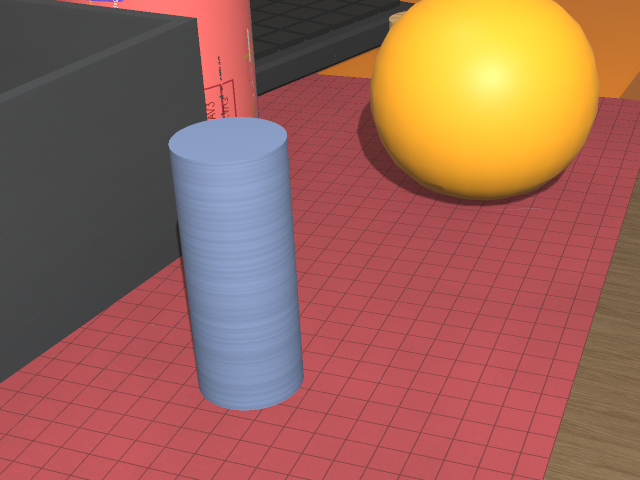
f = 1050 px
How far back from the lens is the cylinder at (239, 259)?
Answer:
25.2 cm
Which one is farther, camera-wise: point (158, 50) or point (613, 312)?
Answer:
Point (613, 312)
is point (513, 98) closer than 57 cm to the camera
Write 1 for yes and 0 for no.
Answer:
1
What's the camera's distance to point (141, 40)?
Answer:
31.2 cm
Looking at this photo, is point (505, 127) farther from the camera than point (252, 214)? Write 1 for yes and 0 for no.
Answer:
1
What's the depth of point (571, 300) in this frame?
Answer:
31.3 cm
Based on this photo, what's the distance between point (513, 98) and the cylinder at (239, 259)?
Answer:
12.3 cm
